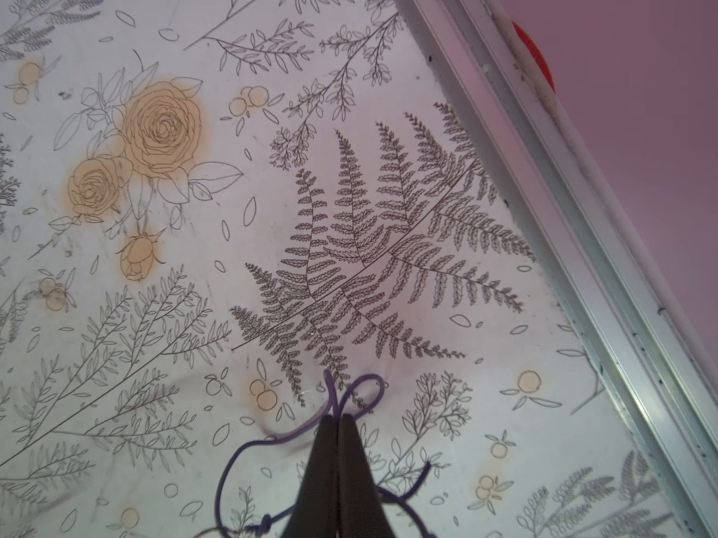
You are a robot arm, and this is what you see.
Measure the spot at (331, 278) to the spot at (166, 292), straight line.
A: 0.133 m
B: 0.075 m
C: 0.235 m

B

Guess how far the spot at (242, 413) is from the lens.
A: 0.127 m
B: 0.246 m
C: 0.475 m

A

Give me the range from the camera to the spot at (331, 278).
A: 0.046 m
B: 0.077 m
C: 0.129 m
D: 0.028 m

C

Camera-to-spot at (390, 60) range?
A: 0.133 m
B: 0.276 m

A

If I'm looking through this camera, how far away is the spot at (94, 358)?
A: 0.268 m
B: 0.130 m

B

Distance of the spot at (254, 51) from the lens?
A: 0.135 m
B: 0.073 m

A

